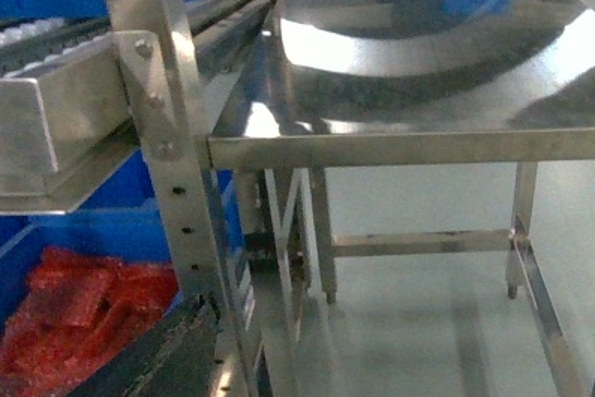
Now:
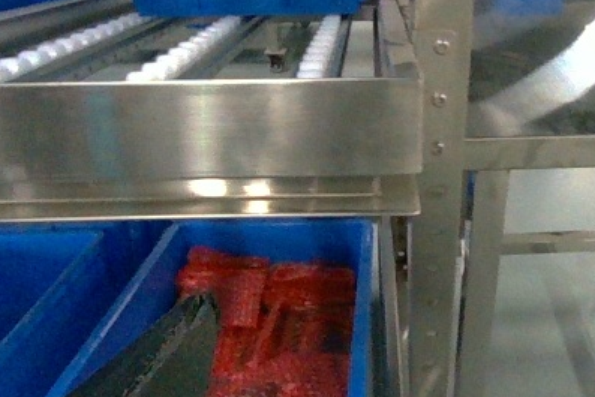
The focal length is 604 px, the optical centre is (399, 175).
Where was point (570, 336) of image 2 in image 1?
[463, 335]
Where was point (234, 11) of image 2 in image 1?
[57, 14]
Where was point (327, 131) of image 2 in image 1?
out of view
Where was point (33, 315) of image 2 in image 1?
out of view
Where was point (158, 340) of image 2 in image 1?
on the gripper
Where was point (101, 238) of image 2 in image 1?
out of view
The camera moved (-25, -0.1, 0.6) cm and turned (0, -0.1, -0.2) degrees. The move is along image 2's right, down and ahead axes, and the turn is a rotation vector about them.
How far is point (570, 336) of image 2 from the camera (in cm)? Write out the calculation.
Match in image 1: (463, 335)
Lens distortion: small
With the camera's turn undone = (463, 335) rotated by (0, 0.1, 0.2) degrees = (464, 335)
Parallax in x = 464 - 570 = -106 px
Pixels from centre = 464 - 399 = 65 px
Depth = (focal length * move right - pixels from centre * move ahead) / parallax = (604 * (-25) - 65 * 0.6) / (-106) = (-15100 - 39) / (-106) = -15139 / (-106) = 142.8 cm
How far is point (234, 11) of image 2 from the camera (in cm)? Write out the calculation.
Match in image 1: (57, 14)
Lens distortion: small
With the camera's turn undone = (57, 14) rotated by (0, 0.1, 0.2) degrees = (59, 13)
Parallax in x = 59 - 234 = -175 px
Pixels from centre = 59 - 399 = -340 px
Depth = (focal length * move right - pixels from centre * move ahead) / parallax = (604 * (-25) - (-340) * 0.6) / (-175) = (-15100 - (-204)) / (-175) = -14896 / (-175) = 85.1 cm
